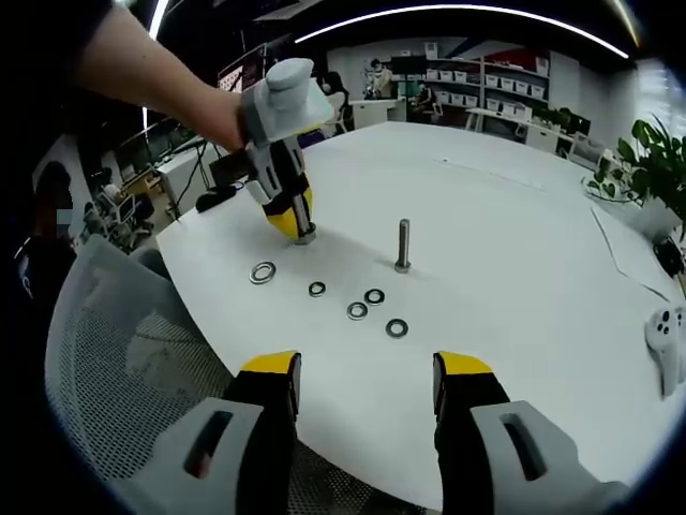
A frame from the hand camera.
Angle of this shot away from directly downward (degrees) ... 49
